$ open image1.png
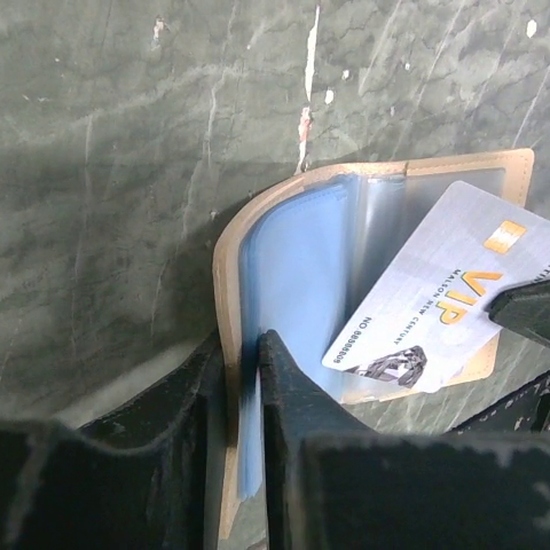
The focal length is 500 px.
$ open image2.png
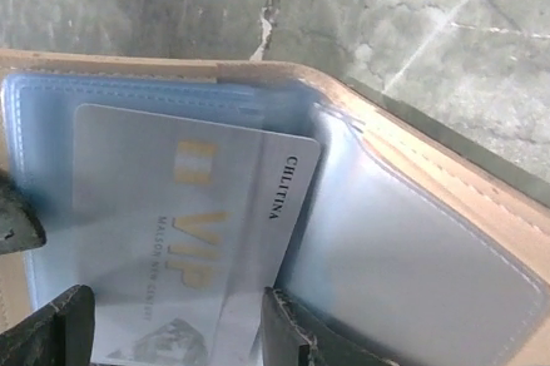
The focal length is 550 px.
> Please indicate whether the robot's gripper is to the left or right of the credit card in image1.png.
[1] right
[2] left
[2]
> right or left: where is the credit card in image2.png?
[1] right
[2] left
[2]
